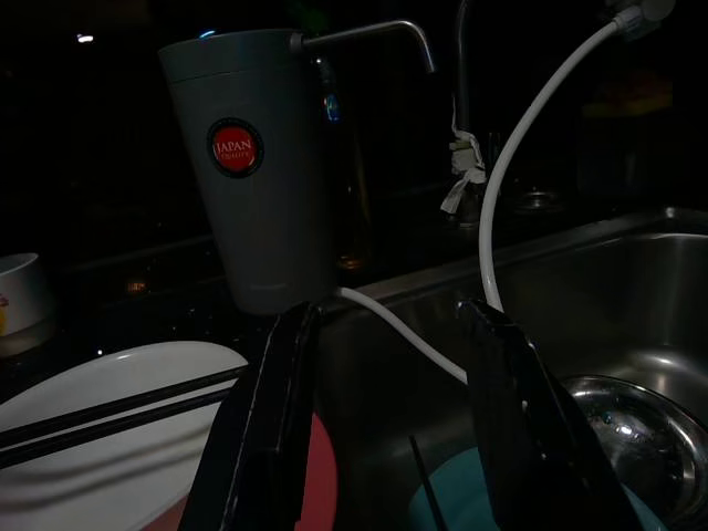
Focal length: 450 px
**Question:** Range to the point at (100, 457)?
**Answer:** I'd estimate 0.25 m.

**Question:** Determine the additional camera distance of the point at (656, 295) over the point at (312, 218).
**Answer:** I'd say 0.14 m.

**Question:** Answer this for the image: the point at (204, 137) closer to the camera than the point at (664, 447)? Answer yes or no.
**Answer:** yes

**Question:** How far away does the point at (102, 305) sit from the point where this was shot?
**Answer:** Roughly 0.50 m from the viewpoint.

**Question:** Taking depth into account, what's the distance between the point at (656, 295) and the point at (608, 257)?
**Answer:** 0.08 m or so.

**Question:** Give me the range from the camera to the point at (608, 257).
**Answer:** About 0.54 m from the camera.

